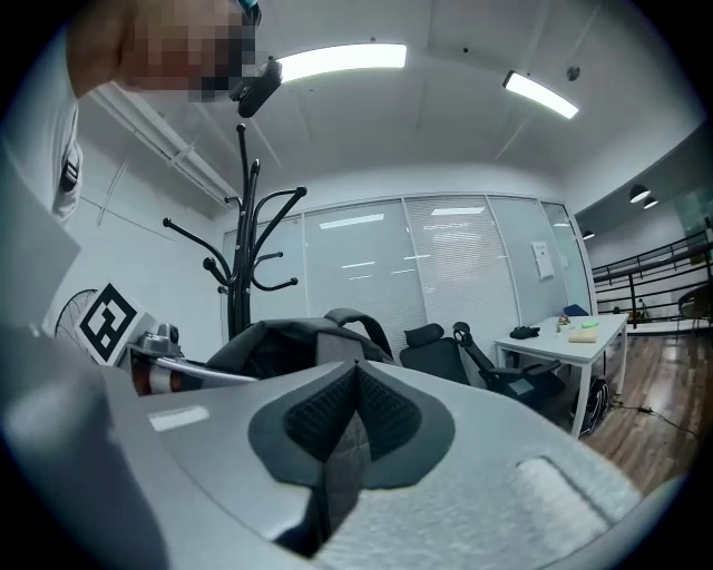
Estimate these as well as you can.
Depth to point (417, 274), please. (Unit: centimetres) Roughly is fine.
around 148 cm
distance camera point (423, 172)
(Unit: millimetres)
around 1687 mm
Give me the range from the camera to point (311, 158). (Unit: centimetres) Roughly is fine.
around 184 cm
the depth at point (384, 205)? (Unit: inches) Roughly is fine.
around 64 in
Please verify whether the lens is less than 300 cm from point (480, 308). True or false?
true
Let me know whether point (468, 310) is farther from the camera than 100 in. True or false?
false
